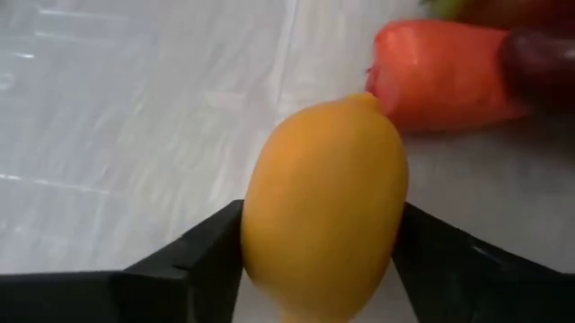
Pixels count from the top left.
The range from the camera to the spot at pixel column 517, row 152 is 12.3 cm.
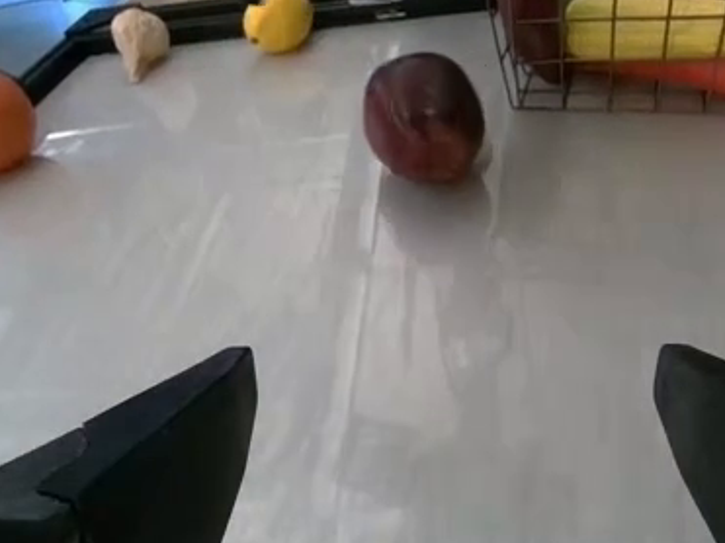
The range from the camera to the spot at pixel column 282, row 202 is 38.4 cm.
